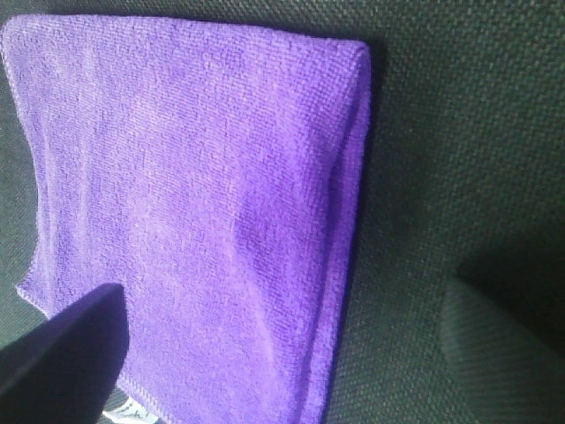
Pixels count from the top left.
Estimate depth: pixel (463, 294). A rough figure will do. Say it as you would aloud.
One hundred five millimetres.
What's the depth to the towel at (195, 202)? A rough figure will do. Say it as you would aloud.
One hundred fifty-four millimetres.
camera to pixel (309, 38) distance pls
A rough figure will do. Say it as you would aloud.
One hundred twenty-three millimetres.
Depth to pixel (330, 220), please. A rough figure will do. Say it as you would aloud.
One hundred thirty millimetres.
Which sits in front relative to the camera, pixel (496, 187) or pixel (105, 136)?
Pixel (496, 187).
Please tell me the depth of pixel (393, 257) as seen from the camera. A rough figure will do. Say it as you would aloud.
One hundred twenty-eight millimetres.
